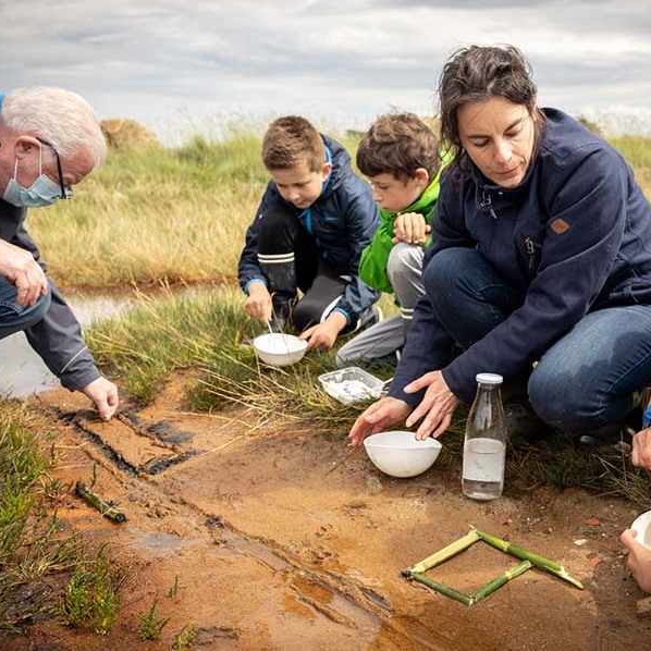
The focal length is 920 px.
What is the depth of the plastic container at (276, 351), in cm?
444.9
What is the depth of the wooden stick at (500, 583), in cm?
267.0
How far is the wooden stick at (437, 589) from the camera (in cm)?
264.5
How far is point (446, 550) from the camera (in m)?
2.818
